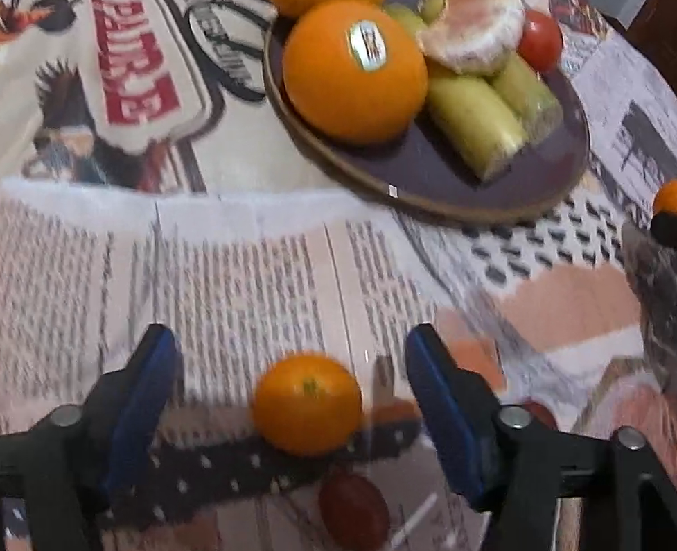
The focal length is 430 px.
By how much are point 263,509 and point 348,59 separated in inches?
6.32

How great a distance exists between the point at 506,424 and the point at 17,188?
0.190 m

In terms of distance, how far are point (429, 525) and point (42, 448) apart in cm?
12.1

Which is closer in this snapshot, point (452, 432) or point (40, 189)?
point (452, 432)

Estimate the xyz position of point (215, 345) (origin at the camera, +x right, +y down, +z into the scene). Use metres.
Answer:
(-0.043, 0.025, 0.144)

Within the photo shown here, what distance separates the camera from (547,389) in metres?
0.159

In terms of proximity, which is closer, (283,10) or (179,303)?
(179,303)

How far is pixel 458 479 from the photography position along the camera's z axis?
7.8 centimetres

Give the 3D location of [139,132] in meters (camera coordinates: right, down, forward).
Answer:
(-0.090, -0.064, 0.171)

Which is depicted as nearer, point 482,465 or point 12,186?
point 482,465

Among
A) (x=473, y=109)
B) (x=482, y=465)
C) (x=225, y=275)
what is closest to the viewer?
(x=482, y=465)

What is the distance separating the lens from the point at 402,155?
19.7cm

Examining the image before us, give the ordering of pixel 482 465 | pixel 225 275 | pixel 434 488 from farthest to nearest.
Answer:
pixel 225 275, pixel 434 488, pixel 482 465

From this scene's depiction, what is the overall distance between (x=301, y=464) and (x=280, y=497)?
13mm

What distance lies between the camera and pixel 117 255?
0.485 ft

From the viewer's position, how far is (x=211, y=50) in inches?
7.80

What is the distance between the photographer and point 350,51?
145mm

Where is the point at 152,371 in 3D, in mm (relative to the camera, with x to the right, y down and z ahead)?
(-43, 24, 92)

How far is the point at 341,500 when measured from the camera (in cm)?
11.6

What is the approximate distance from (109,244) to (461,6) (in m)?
0.207

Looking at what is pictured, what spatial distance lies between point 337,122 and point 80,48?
147 mm

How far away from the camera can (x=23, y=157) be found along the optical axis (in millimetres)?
144

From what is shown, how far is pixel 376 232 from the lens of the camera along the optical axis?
17.6cm
